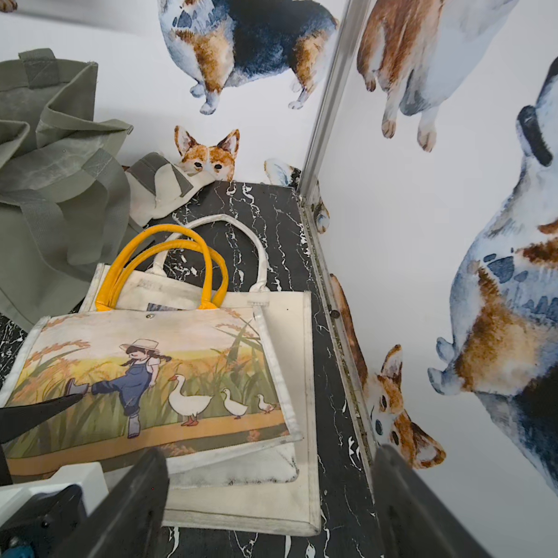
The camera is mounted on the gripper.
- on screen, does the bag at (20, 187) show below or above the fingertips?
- above
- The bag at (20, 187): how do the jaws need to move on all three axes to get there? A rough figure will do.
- left: 308 mm, up: 16 mm, forward: 321 mm
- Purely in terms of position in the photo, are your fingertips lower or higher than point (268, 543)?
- higher
